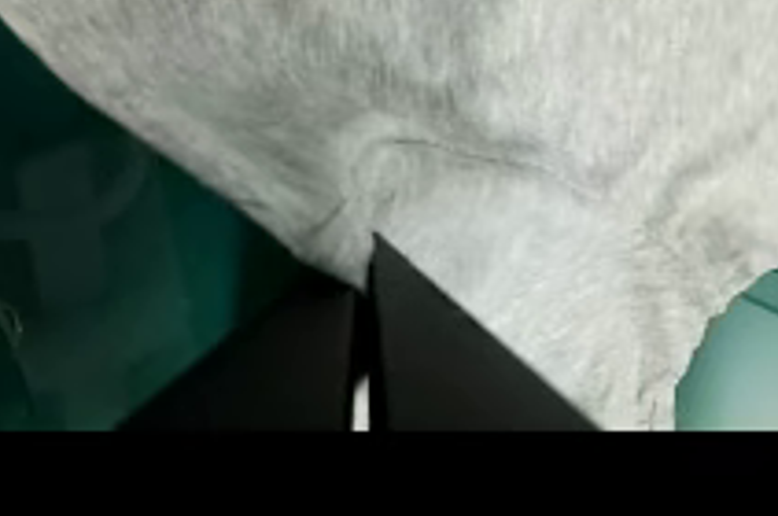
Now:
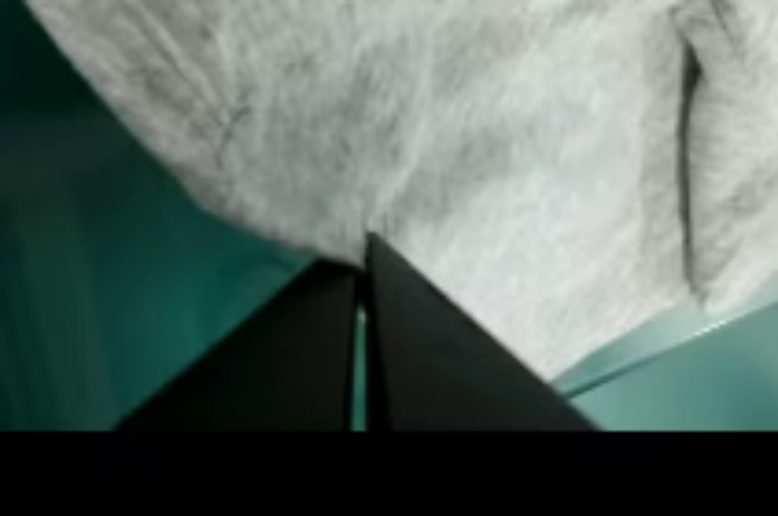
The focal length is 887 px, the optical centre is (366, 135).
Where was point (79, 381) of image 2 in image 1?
out of view
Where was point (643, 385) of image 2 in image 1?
out of view
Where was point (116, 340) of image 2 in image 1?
out of view
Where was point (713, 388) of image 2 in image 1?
out of view
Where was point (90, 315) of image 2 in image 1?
out of view
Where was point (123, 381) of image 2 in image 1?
out of view
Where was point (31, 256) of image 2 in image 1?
out of view
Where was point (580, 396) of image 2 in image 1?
out of view
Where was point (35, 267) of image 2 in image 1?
out of view
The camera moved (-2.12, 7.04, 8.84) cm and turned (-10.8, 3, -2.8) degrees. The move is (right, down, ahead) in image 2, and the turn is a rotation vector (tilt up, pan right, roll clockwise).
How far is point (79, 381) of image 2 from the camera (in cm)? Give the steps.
Same point in image 1: out of view, so can't triangulate
Estimated depth: about 22.3 cm
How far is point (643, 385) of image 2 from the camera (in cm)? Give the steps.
Same point in image 1: out of view, so can't triangulate
Estimated depth: about 36.0 cm
